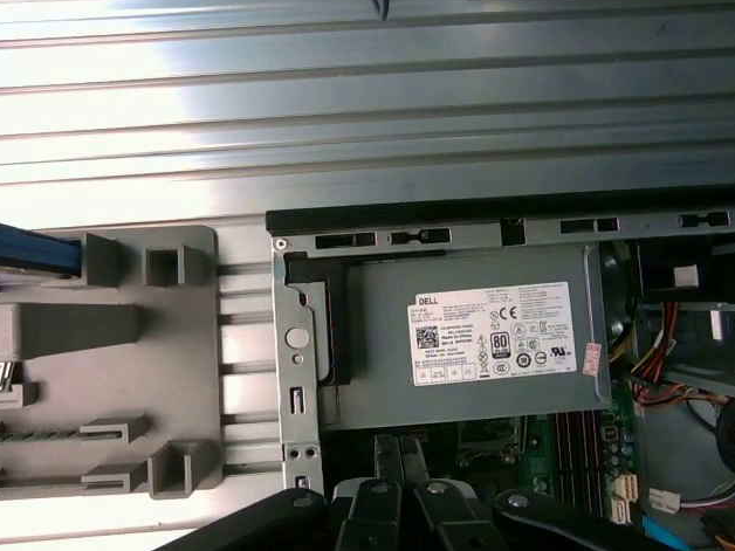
> What is the Euclidean distance between the black links @ (x=375, y=521) and the point at (x=282, y=509) (cm)?
2.1
> What is the Euclidean distance between the point at (x=199, y=137) and the point at (x=76, y=362) (cm)?
20.4
> What is the Euclidean distance between the point at (x=244, y=214) and the point at (x=232, y=271) (cm)?
4.7
> What is the Euclidean distance between the point at (x=467, y=48) and the point at (x=107, y=289) (cm)?
35.3
